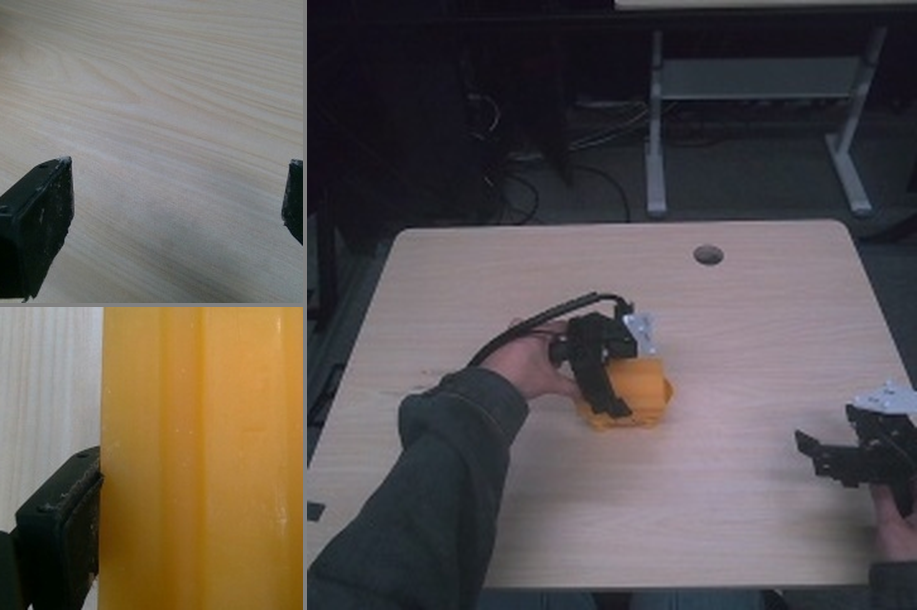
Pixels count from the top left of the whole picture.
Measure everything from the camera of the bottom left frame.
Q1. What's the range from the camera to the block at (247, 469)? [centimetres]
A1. 7.5

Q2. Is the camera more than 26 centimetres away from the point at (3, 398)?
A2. Nope.

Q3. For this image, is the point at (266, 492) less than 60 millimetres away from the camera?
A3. Nope.

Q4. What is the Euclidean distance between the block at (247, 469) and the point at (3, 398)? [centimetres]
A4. 14.9

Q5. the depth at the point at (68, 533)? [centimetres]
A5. 7.0

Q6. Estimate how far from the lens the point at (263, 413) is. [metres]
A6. 0.075

